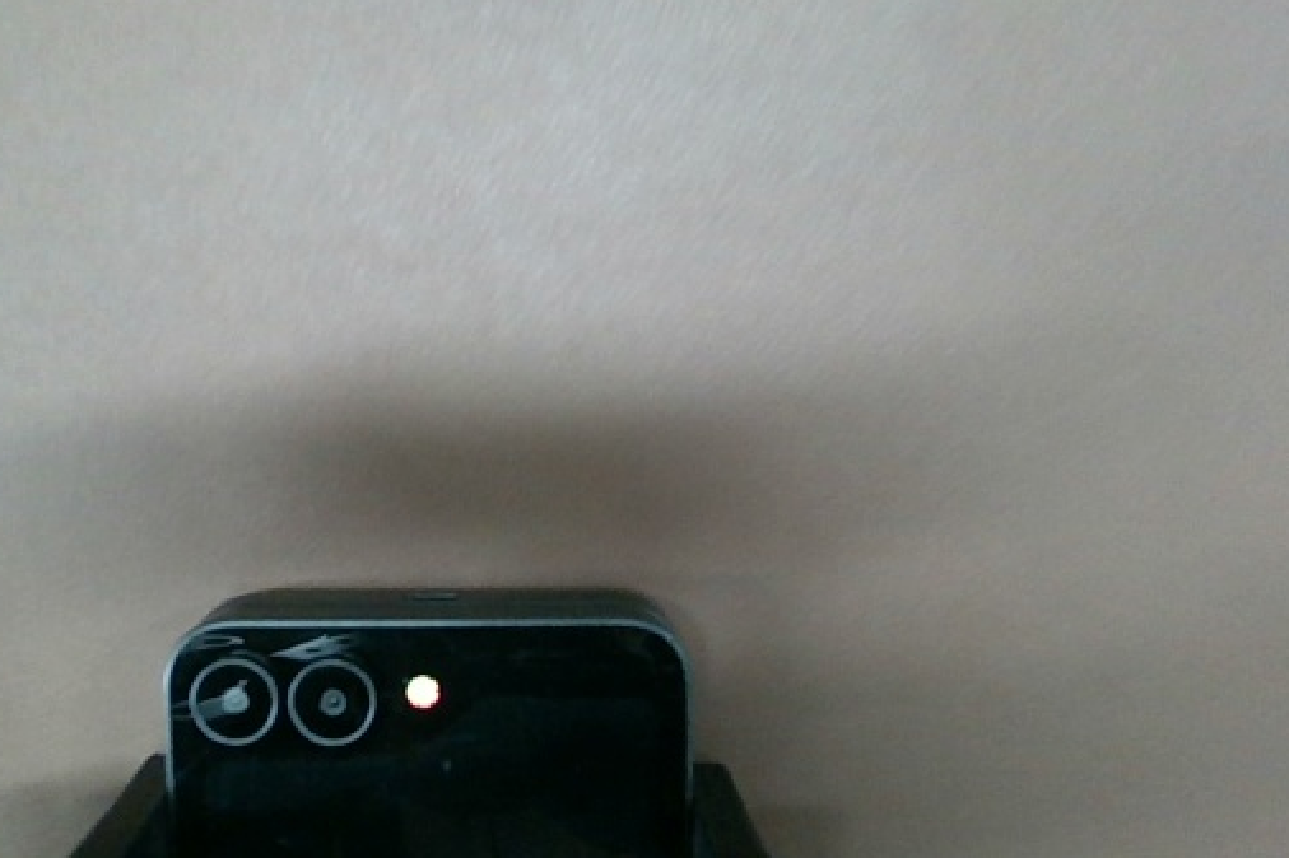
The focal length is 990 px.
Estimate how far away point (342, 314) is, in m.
0.146
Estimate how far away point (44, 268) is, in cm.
14.6
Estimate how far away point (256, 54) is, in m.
0.142
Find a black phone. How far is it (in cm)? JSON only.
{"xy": [431, 782], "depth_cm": 13.3}
